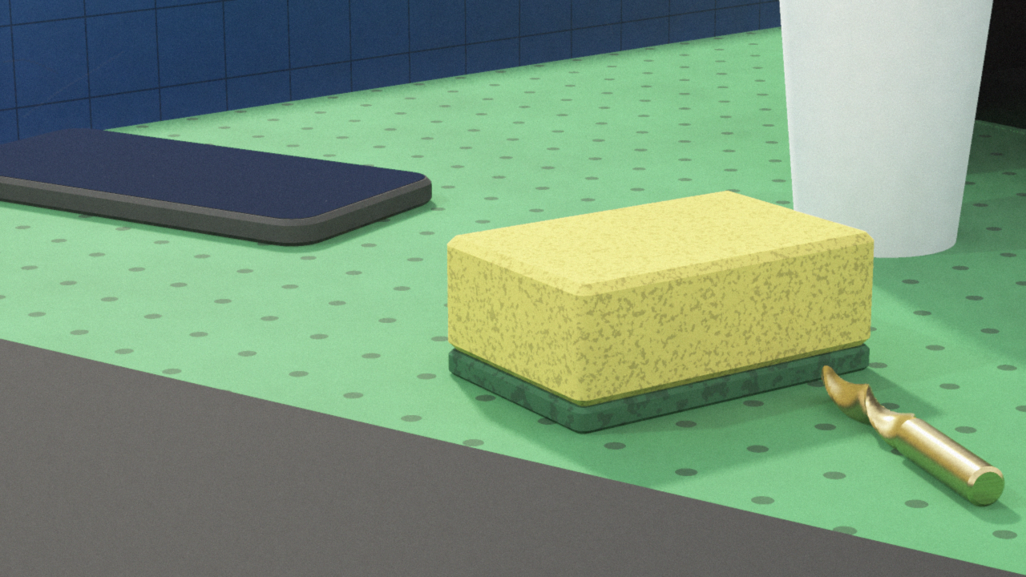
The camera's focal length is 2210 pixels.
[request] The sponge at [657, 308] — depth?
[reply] 19 inches.
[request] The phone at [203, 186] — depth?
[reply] 27 inches.
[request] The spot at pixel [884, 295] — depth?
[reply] 23 inches.
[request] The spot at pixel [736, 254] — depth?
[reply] 20 inches.
